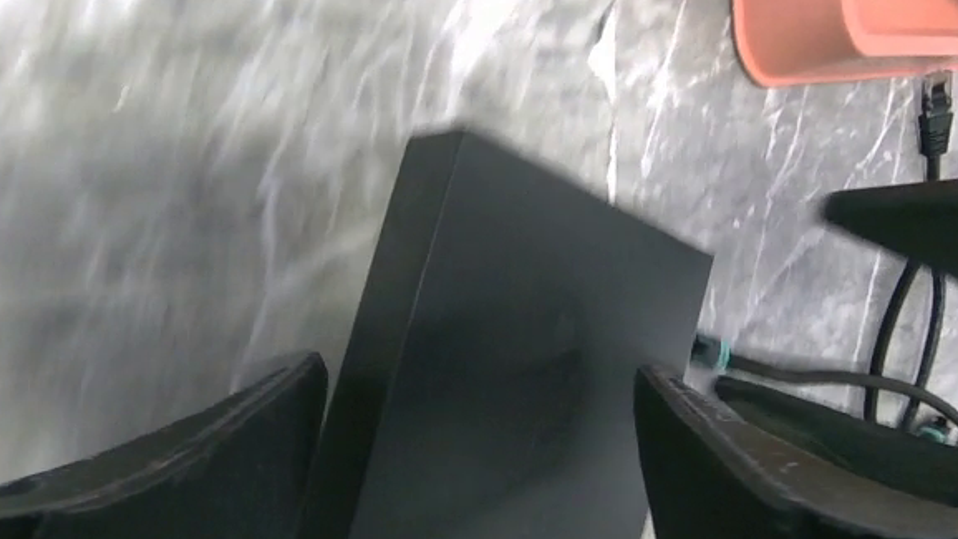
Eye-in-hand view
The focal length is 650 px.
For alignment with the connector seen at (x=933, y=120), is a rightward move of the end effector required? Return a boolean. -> True
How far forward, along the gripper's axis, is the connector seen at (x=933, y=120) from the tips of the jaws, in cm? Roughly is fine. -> 20
